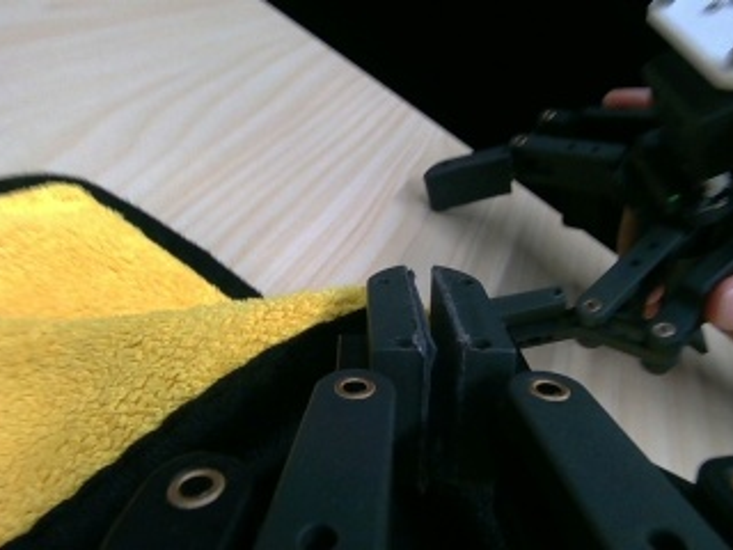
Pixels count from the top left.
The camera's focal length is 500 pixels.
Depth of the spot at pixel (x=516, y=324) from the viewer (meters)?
approximately 0.171 m
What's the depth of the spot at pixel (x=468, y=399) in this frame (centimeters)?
approximately 8.0 cm
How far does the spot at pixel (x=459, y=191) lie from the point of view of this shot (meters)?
approximately 0.236 m
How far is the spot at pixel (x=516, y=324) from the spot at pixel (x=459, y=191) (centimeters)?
approximately 8.7 cm
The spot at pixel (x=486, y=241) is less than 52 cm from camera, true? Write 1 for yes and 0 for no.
1
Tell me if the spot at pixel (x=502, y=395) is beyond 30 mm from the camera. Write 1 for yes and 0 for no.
1
